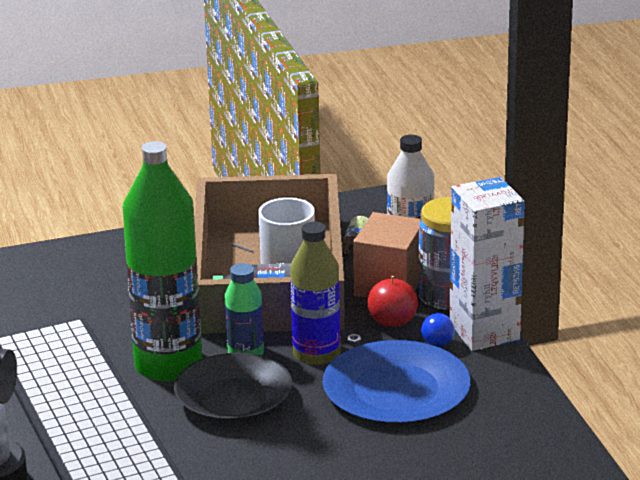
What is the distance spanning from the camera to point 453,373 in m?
2.557

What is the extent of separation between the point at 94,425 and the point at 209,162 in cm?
249.7

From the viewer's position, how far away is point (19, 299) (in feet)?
9.055

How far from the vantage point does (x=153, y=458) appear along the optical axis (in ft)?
7.878

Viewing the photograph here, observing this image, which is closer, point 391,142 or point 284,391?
point 284,391

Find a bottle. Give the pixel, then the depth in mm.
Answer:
[315, 298], 2554 mm

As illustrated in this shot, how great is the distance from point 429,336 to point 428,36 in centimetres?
299.3

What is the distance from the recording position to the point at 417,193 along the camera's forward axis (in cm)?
275.4

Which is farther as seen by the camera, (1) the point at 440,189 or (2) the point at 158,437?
(1) the point at 440,189

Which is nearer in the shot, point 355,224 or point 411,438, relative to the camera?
point 411,438

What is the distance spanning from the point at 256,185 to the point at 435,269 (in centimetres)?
34.5

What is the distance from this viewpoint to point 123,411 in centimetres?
248.9

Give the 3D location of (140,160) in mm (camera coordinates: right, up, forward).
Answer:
(-439, 194, 4948)

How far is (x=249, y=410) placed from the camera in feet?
8.228

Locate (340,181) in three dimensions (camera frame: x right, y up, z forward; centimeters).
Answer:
(4.9, 14.0, 483.1)

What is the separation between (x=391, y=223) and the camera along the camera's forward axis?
2.747 m

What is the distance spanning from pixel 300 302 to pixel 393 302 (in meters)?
0.143

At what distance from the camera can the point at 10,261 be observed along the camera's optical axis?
9.354 feet

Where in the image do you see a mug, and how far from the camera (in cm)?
(282,229), 273.9 cm
